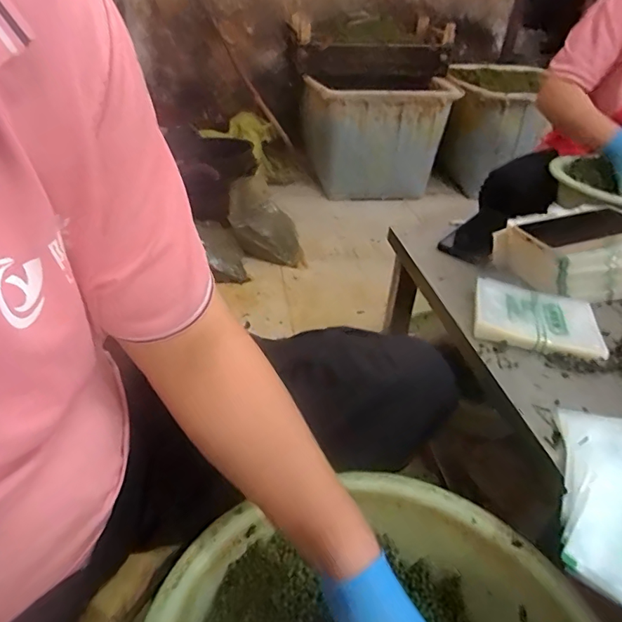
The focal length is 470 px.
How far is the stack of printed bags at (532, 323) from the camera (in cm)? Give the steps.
Edge pixels: (474, 308), (602, 334)
Physical size ~ 15.7 cm
Size in the image = sqrt((602 - 474)**2 + (334 - 308)**2) = 131 px
Distance = focal length * physical size / size in the image = 470 * 15.7 / 131 = 56.3 cm
